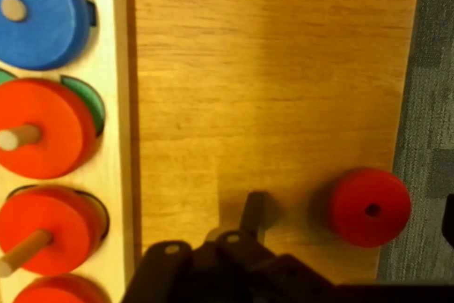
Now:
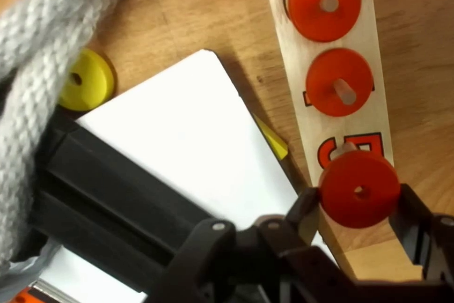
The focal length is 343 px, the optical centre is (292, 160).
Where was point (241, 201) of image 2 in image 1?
out of view
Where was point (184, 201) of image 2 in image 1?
out of view
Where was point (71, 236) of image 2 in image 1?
out of view
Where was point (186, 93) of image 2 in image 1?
out of view
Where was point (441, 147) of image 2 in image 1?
out of view
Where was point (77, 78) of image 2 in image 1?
out of view
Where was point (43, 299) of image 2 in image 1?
out of view
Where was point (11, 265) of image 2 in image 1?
out of view
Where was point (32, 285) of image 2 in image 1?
out of view
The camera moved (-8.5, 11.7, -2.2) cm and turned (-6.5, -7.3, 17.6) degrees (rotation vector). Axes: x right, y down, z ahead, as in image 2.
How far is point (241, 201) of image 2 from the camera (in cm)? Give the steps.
Same point in image 1: out of view, so can't triangulate
Depth by eye ≈ 21.2 cm
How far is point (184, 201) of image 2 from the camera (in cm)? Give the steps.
Same point in image 1: out of view, so can't triangulate
Depth by eye ≈ 20.6 cm
